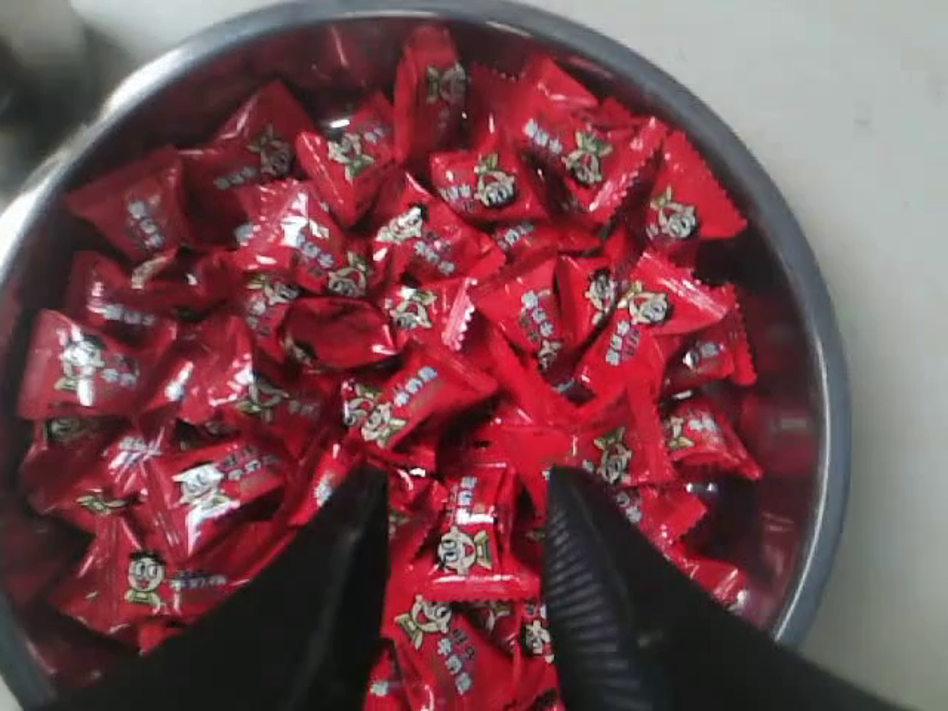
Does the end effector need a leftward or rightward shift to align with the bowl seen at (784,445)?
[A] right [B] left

A

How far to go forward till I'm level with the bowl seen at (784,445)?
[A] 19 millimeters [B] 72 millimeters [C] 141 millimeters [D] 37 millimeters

B

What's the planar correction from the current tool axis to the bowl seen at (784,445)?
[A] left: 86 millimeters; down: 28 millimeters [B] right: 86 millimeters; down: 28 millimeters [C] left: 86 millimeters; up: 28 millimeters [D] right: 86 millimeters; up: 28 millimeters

B

